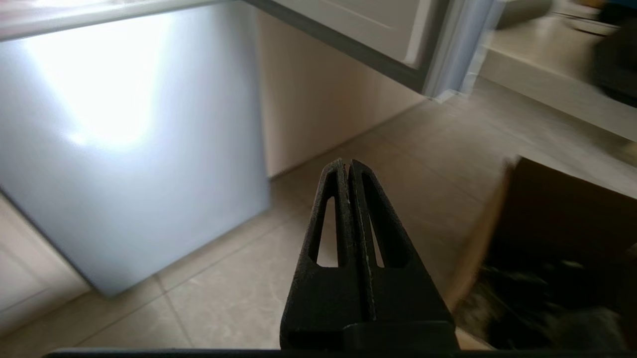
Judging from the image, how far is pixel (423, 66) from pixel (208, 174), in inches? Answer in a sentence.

The direct distance between pixel (423, 66) and pixel (208, 174) works out to 29.0 in.

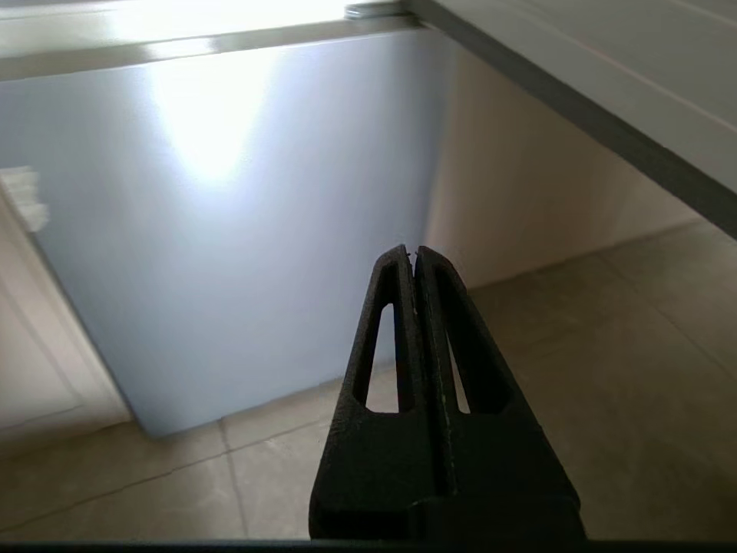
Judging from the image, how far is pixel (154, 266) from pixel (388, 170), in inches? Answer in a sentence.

The direct distance between pixel (154, 266) and pixel (388, 170) works out to 15.5 in.

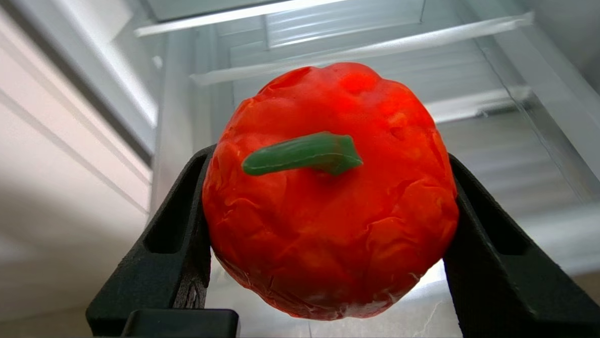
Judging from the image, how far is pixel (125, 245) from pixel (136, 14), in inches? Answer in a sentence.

The direct distance between pixel (125, 245) and pixel (136, 14) works out to 20.9 in.

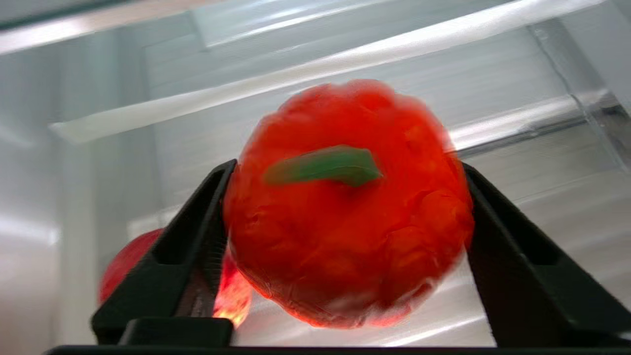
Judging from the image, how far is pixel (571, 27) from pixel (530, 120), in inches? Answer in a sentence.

The direct distance between pixel (571, 27) and pixel (530, 120) works out to 3.9 in.

